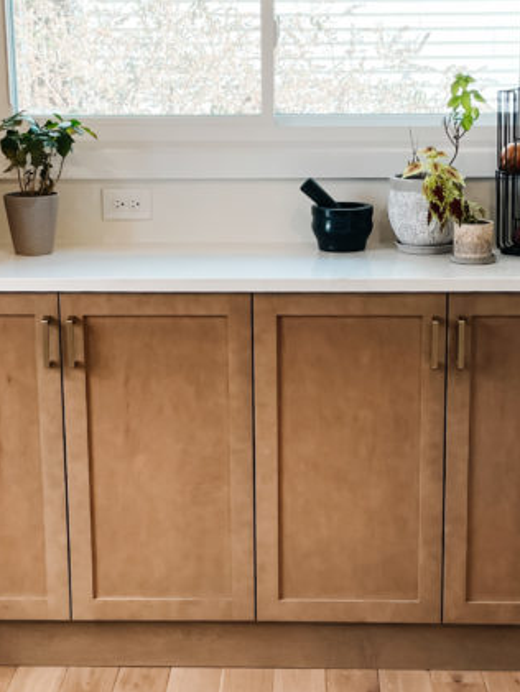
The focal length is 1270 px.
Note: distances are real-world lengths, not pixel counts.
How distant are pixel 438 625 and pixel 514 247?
0.90 m

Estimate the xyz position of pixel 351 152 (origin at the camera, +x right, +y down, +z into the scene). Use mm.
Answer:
(227, -483, 3138)

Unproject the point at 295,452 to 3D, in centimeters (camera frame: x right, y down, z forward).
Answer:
(8, 24, 285)

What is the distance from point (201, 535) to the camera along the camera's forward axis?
2905 mm

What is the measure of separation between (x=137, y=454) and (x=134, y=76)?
0.95 m

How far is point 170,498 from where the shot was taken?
289cm

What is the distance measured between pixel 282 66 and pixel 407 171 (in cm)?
42

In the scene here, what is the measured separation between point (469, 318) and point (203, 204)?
0.79 metres

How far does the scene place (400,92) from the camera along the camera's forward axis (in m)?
3.13

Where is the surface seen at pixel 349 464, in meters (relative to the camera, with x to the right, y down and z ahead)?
(0.20, 0.27, 2.85)

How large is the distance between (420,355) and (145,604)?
86cm

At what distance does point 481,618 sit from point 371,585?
264 millimetres

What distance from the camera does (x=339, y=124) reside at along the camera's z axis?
3147 millimetres

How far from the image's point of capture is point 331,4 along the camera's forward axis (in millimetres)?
3090

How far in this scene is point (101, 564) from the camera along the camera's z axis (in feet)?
9.60

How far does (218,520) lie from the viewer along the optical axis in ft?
9.50

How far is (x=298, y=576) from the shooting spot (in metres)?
2.92

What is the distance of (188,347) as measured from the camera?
280cm
